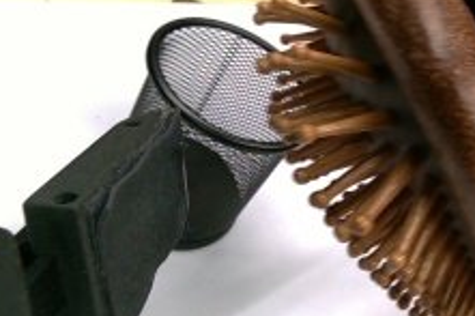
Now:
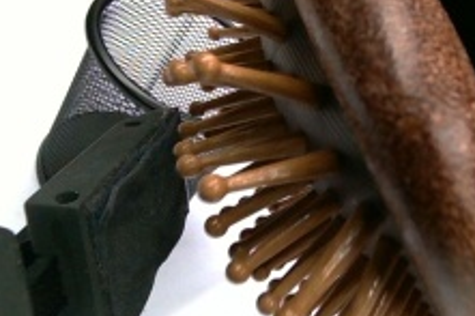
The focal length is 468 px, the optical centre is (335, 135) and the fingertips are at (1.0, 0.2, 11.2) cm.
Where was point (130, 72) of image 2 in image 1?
[183, 96]
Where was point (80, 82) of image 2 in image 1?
[140, 107]
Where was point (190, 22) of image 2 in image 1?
[236, 48]
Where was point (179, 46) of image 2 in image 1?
[227, 70]
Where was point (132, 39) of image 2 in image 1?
[185, 67]
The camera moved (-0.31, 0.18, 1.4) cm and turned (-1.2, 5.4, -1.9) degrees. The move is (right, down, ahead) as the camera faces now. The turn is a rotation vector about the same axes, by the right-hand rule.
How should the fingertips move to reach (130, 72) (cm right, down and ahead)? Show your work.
Same point in image 1: (183, 96)
Lens distortion: small
With the camera's turn undone = (183, 96) rotated by (1.2, -5.4, 1.9) degrees = (134, 79)
Parallax in y = 79 − 72 = 7 px, too small to triangulate
Estimated depth ≈ 24.2 cm
Right of the camera = (x − centre x) × depth ÷ focal length = (130 − 335) × 24.2 ÷ 468 = -10.6 cm
Down from the camera = (y − centre y) × depth ÷ focal length = (72 − 135) × 24.2 ÷ 468 = -3.3 cm
Offset = (right, down, depth) − fingertips = (-10.6, -3.3, 24.2) − (1.0, 0.2, 11.2) = (-11.6, -3.5, 13.0) cm
Is that point where the fingertips would close? no
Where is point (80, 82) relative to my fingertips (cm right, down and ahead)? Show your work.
Same point in image 1: (140, 107)
Lens distortion: small
With the camera's turn undone = (140, 107) rotated by (1.2, -5.4, 1.9) degrees = (87, 88)
Parallax in x = 87 − 80 = 7 px, too small to triangulate
Estimated depth ≈ 20.4 cm
Right of the camera = (x − centre x) × depth ÷ focal length = (80 − 335) × 20.4 ÷ 468 = -11.1 cm
Down from the camera = (y − centre y) × depth ÷ focal length = (82 − 135) × 20.4 ÷ 468 = -2.3 cm
Offset = (right, down, depth) − fingertips = (-11.1, -2.3, 20.4) − (1.0, 0.2, 11.2) = (-12.1, -2.5, 9.2) cm
Is that point where the fingertips would close? no
